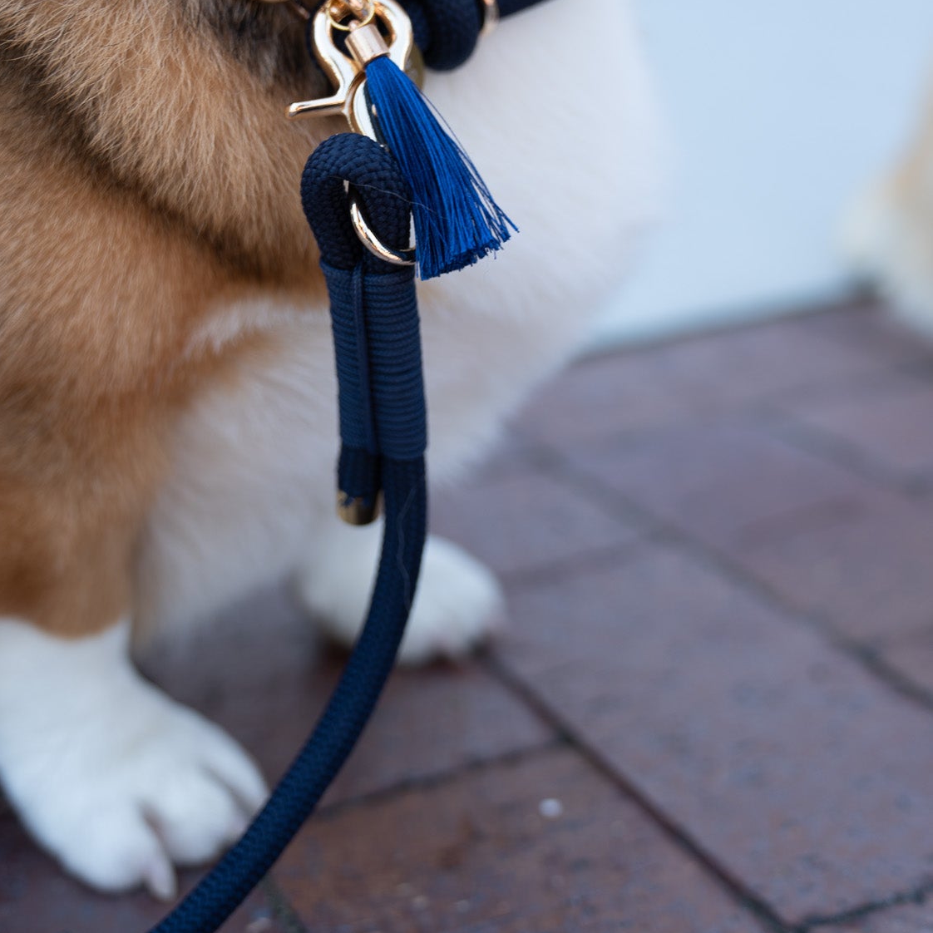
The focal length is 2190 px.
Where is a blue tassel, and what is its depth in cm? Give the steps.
Location: (435, 175)
Opposite edges: (377, 56), (476, 260)
Apparent size = sqrt((476 - 377)^2 + (260 - 56)^2) = 227 px
Actual size ≈ 4.8 cm
Distance = focal length * actual size / apparent size = 2190 * 4.8 / 227 = 46.3 cm
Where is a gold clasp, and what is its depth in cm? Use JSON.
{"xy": [353, 75], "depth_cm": 47.4}
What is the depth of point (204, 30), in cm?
50.0
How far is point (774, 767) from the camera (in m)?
0.590
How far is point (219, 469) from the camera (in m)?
0.539
